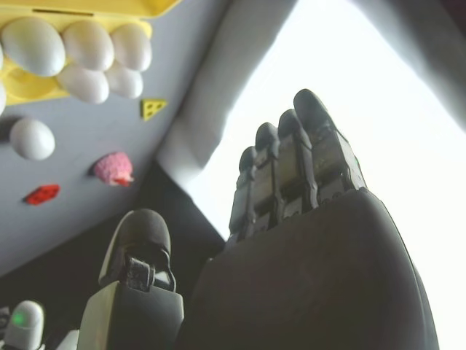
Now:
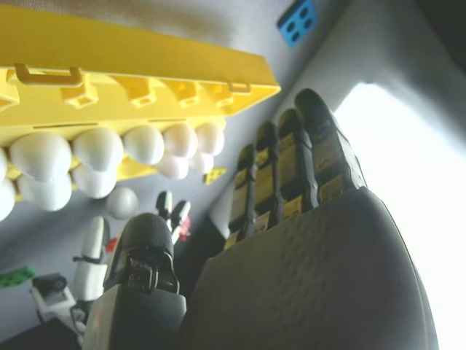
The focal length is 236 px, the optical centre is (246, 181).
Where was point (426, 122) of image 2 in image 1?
[378, 36]
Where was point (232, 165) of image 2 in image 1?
[174, 95]
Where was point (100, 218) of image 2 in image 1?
[7, 159]
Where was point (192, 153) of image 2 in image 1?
[108, 64]
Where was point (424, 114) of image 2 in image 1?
[377, 26]
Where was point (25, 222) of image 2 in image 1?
out of view
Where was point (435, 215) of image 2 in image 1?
[379, 138]
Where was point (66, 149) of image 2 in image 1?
out of view
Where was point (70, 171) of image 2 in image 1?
out of view
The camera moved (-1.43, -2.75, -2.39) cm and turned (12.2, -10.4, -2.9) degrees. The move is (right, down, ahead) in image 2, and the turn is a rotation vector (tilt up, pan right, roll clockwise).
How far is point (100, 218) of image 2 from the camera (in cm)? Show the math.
Same point in image 1: (7, 159)
Lens distortion: too large to triangulate
Estimated depth ≈ 31.7 cm
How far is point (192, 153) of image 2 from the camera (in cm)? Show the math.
Same point in image 1: (108, 64)
Lens distortion: small
Without the rotation = (108, 64) rotated by (-12.2, 10.4, 2.9) degrees = (172, 123)
Parallax in y = 123 - 153 = -30 px
Pixels from centre = 123 - 181 = -58 px
Depth = (focal length * move down - pixels from centre * move ahead) / parallax = (236 * (-2.75) - (-58) * (-2.39)) / (-30) = (-649 - 138.62) / (-30) = -787.62 / (-30) = 26.3 cm
